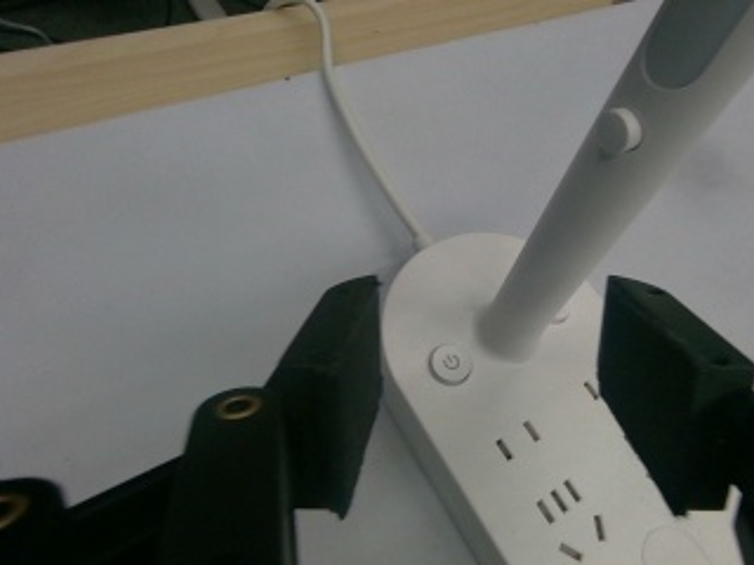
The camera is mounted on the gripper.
Could you tell me the width of the power button at (451, 361)? Use millimeters.
16 millimeters
Check which of the stem at (606, 177) and the power button at (451, 361) is farther from the camera.
the power button
